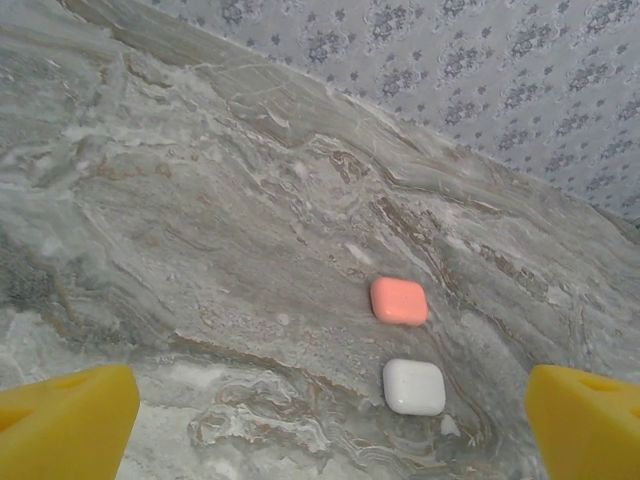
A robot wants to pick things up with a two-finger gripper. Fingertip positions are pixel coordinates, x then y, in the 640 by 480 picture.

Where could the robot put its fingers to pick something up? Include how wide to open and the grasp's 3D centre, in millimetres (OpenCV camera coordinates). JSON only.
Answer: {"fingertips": [[389, 274], [398, 336]], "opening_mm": 65, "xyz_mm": [74, 62, 382]}

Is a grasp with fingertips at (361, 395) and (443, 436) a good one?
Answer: No

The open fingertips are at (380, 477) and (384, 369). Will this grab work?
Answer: No

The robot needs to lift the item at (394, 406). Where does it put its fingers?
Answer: [[404, 352], [413, 429]]

